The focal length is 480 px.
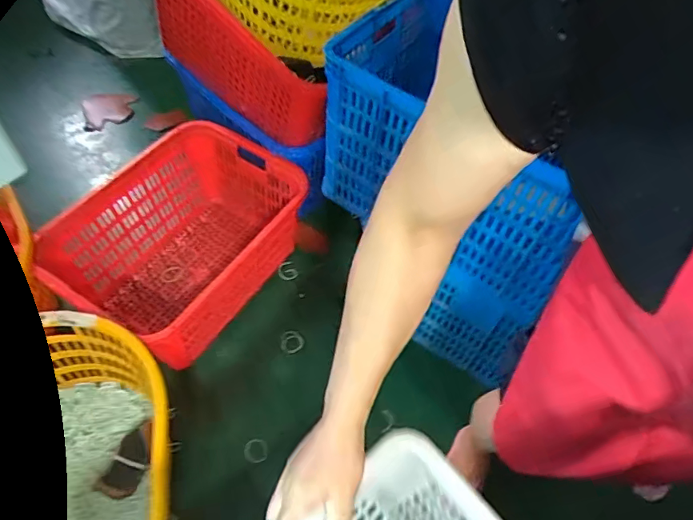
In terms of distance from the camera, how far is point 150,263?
1.320 meters

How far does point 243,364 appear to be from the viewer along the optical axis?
3.857 feet

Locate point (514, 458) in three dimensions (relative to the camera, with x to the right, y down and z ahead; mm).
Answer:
(230, 271, 657)

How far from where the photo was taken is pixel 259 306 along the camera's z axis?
48.91 inches

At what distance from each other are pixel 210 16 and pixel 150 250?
0.618m

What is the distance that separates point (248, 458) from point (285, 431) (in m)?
0.101

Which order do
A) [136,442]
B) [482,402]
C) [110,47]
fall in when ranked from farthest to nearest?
[110,47] > [136,442] > [482,402]

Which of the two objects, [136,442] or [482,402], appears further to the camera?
[136,442]

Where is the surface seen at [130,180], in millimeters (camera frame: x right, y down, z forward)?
(-544, -200, 1211)

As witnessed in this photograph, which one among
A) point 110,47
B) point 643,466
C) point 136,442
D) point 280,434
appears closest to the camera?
point 643,466

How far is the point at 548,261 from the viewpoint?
786 millimetres

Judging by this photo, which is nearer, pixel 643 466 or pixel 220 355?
pixel 643 466

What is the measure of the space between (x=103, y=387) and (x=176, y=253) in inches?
15.98

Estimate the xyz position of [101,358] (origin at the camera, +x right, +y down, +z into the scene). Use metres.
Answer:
(-0.524, 0.209, 1.029)

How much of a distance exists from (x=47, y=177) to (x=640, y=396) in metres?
1.690

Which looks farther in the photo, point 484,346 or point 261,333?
point 261,333

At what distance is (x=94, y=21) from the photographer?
70.96 inches

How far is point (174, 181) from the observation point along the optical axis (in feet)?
4.241

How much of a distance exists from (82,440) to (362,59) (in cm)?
97.5

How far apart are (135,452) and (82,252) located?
501 millimetres

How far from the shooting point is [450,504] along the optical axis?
1.633ft

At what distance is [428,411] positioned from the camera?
123.9 centimetres

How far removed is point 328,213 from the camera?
4.623 feet
